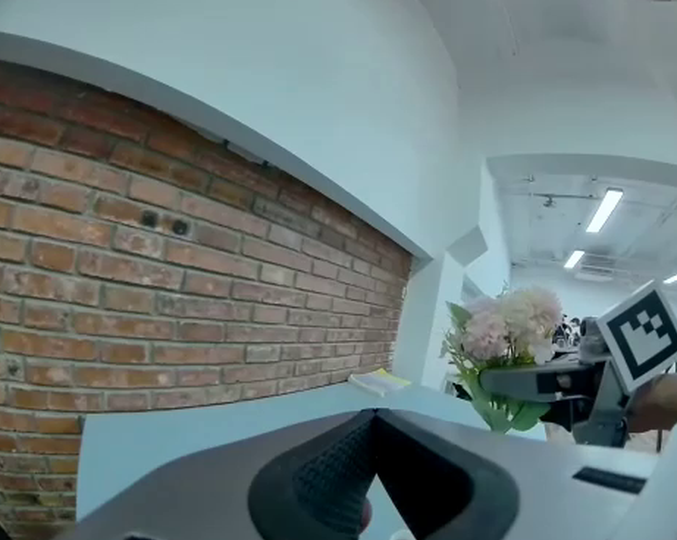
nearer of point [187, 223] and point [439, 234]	Point [187, 223].
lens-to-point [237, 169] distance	55.8 centimeters.
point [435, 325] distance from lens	106.7 centimeters.
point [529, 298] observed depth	16.4 centimeters.
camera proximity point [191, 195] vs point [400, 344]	Point [191, 195].
